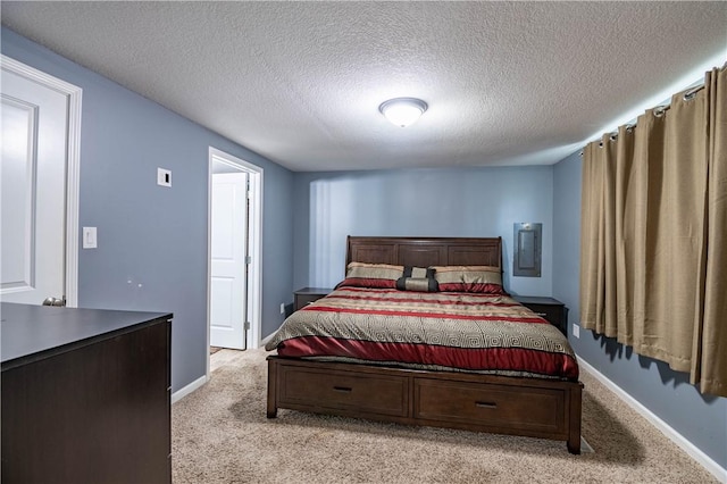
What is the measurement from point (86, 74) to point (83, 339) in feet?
6.14

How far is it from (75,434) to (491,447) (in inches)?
82.6

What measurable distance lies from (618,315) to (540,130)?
5.29ft

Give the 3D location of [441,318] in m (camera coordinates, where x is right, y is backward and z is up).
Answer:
(0.55, -2.41, -0.54)

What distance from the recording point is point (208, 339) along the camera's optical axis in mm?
3062

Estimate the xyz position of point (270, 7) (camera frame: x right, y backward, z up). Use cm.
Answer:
(-39, -143, 98)

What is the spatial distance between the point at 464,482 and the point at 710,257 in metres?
1.71

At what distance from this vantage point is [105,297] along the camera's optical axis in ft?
6.89

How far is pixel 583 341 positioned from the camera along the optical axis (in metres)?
3.46

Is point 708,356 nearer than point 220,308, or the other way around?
point 708,356

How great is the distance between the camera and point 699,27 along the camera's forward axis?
1.52 metres

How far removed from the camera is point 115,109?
215 cm

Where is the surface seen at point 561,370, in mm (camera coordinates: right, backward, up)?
(1180, -2037, -768)

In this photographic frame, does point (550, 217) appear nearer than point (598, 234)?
No

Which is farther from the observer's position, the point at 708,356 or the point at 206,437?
the point at 206,437

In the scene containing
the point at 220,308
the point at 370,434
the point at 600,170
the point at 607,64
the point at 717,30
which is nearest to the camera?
the point at 717,30

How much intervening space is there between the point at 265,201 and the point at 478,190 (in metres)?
2.69

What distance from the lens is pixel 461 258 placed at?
4.38m

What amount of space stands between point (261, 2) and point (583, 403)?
334 cm

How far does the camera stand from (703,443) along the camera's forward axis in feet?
6.37

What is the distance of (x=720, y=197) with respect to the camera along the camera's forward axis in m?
1.70

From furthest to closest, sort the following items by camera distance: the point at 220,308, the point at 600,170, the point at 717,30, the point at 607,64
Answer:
the point at 220,308, the point at 600,170, the point at 607,64, the point at 717,30

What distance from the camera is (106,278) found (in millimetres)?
2109
